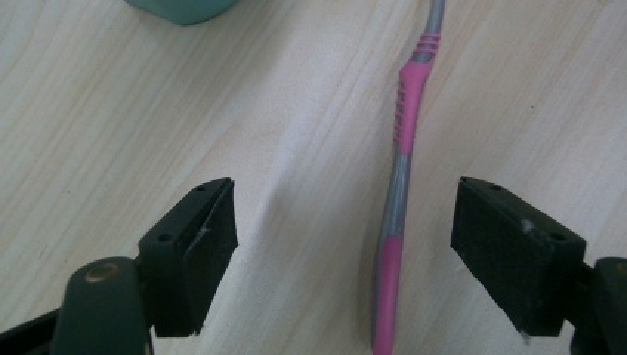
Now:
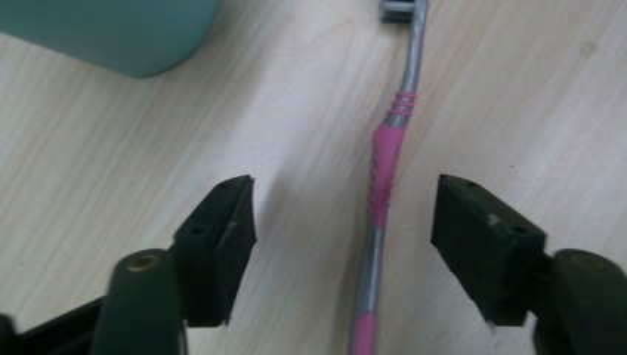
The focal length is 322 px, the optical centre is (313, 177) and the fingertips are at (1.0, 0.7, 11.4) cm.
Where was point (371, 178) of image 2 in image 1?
[398, 110]
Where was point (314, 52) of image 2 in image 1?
[345, 4]
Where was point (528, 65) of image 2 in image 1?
[547, 13]
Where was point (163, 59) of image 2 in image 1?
[208, 8]
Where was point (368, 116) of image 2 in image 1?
[394, 59]
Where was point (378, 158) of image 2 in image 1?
[405, 91]
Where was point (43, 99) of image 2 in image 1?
[99, 43]
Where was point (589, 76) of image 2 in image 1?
[606, 23]
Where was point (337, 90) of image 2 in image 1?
[365, 38]
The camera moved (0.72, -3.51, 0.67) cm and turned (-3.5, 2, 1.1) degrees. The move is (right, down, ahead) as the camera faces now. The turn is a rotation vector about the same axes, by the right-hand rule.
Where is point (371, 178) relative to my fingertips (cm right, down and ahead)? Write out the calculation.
In image 1: (398, 110)
Lens distortion: small
Corrected for the turn = (398, 110) rotated by (3.5, -2, -1.1) degrees = (386, 88)
Disparity in y = 88 − 178 = -90 px
Pixels from centre = 88 − 177 = -89 px
Depth = (focal length × move down − pixels from centre × move ahead) ÷ disparity = (322 × (-3.51) − (-89) × 0.67) ÷ (-90) = (-1130.22 − (-59.63)) ÷ (-90) = -1070.59 ÷ (-90) = 11.9 cm
Right of the camera = (x − centre x) × depth ÷ focal length = (371 − 313) × 11.9 ÷ 322 = 2.1 cm
Down from the camera = (y − centre y) × depth ÷ focal length = (178 − 177) × 11.9 ÷ 322 = 0.0 cm
From the fingertips = (right, down, depth) − fingertips = (2.1, 0.0, 11.9) − (1.0, 0.7, 11.4) = (1.1, -0.7, 0.5) cm
If I closed now, would that point be between the fingertips? maybe
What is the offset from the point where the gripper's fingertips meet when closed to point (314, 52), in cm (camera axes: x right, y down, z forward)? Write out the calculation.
In image 1: (345, 4)
Lens distortion: small
Corrected for the turn = (345, 4) rotated by (3.5, -2, -1.1) degrees = (331, -22)
Disparity in y = -22 − 52 = -74 px
Pixels from centre = -22 − 177 = -199 px
Depth = (focal length × move down − pixels from centre × move ahead) ÷ disparity = (322 × (-3.51) − (-199) × 0.67) ÷ (-74) = (-1130.22 − (-133.33)) ÷ (-74) = -996.89 ÷ (-74) = 13.5 cm
Right of the camera = (x − centre x) × depth ÷ focal length = (314 − 313) × 13.5 ÷ 322 = 0.0 cm
Down from the camera = (y − centre y) × depth ÷ focal length = (52 − 177) × 13.5 ÷ 322 = -5.2 cm
From the fingertips = (right, down, depth) − fingertips = (0.0, -5.2, 13.5) − (1.0, 0.7, 11.4) = (-1.0, -5.9, 2.1) cm
If I closed now, would that point be between the fingertips? no
